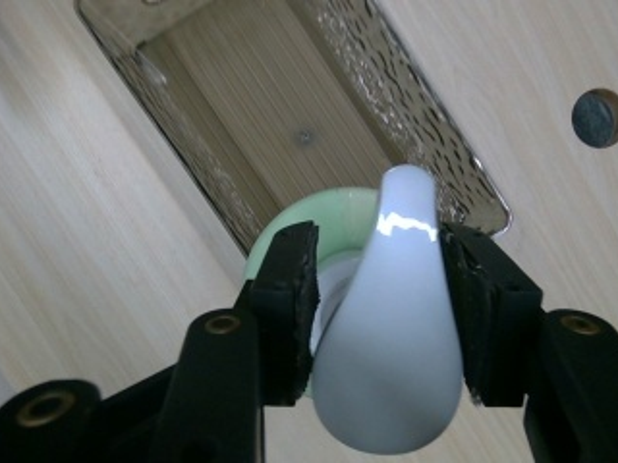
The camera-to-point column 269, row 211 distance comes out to 0.334 m.
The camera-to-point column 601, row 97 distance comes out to 0.331 m.
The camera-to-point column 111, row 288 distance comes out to 0.338 m.
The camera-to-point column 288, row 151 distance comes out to 0.331 m.
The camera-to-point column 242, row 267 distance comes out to 0.336 m.
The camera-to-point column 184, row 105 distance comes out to 0.330 m.
